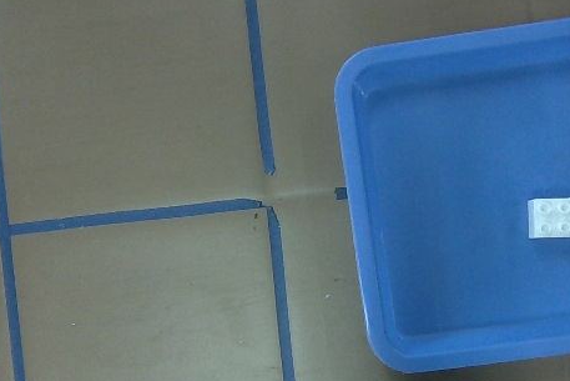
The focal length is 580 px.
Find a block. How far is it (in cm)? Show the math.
Pixel: (549, 215)
Edges: (550, 198), (551, 236)
Apparent size = √((551 - 550)² + (236 - 198)²) = 38 px
Actual size ≈ 3.1 cm
Distance = focal length · actual size / apparent size = 580 · 3.1 / 38 = 47.3 cm
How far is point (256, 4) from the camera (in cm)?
50.4
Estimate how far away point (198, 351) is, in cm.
50.8
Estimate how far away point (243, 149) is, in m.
0.505
